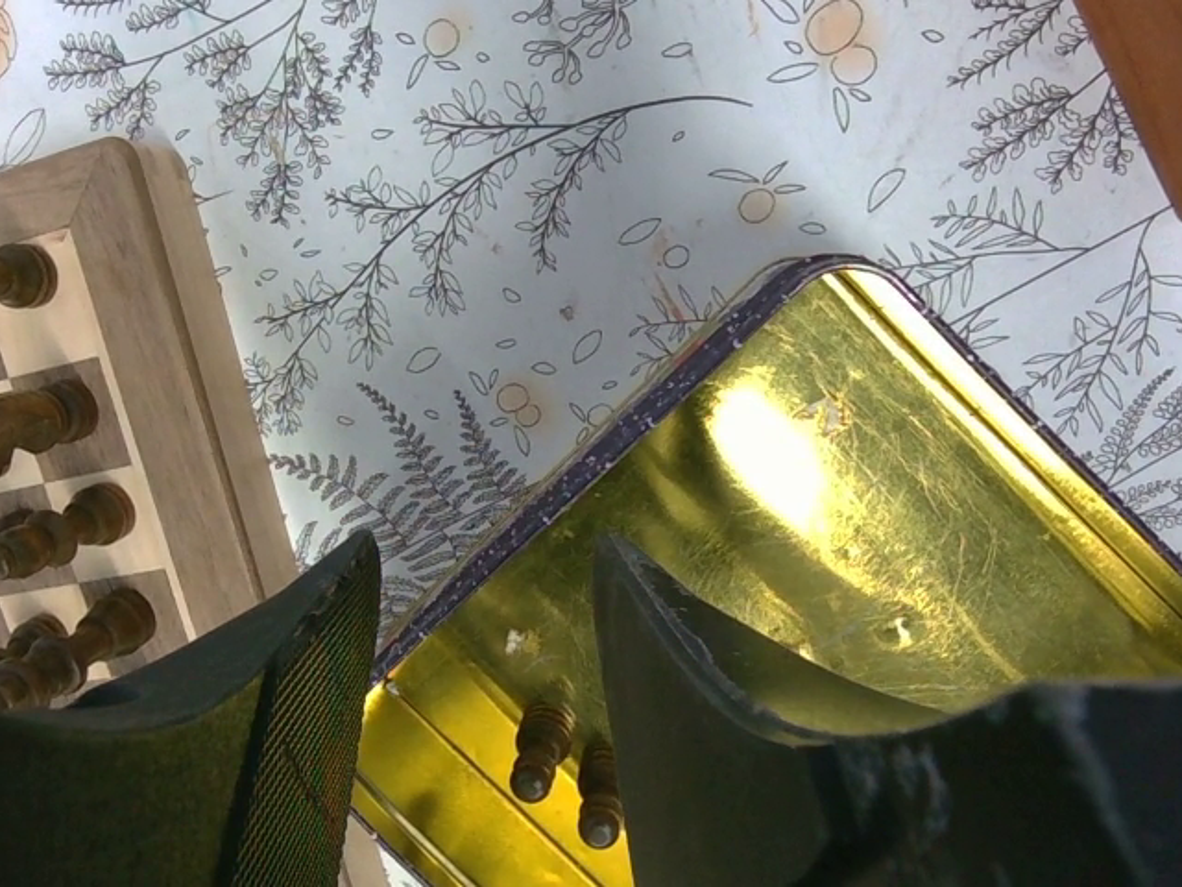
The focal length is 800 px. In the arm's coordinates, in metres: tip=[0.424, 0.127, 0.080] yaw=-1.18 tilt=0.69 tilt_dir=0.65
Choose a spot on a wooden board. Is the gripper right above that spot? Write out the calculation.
Wooden board: at (1177, 45)
Spot straight below the gripper: (546, 463)
Offset right in the image ≈ 0.126 m
Offset up in the image ≈ 0.093 m
Image right, in the arm's axes = (cos(yaw), sin(yaw)) = (cos(-1.18), sin(-1.18)) = (0.381, -0.925)
Image up, in the arm's axes = (-sin(yaw), cos(yaw)) = (0.925, 0.381)
Move = offset right × image right + offset up × image up = 0.126 × (0.381, -0.925) + 0.093 × (0.925, 0.381) = (0.134, -0.081) m
Target = tip + move = (0.424, 0.127) + (0.134, -0.081) = (0.558, 0.046) m
Distance to move = √(0.134² + (-0.081)²) = 0.157 m
Lined up (within 0.02 m)? 0.157 ≥ 0.02, so no
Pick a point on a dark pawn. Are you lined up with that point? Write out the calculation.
Dark pawn: at (13, 276)
Spot straight below the gripper: (546, 463)
Offset right in the image ≈ -0.129 m
Offset up in the image ≈ 0.051 m
Image right, in the arm's axes = (cos(yaw), sin(yaw)) = (cos(-1.18), sin(-1.18)) = (0.381, -0.925)
Image up, in the arm's axes = (-sin(yaw), cos(yaw)) = (0.925, 0.381)
Move = offset right × image right + offset up × image up = -0.129 × (0.381, -0.925) + 0.051 × (0.925, 0.381) = (-0.002, 0.139) m
Target = tip + move = (0.424, 0.127) + (-0.002, 0.139) = (0.422, 0.266) m
Distance to move = √((-0.002)² + 0.139²) = 0.139 m
Lined up (within 0.02 m)? 0.139 ≥ 0.02, so no
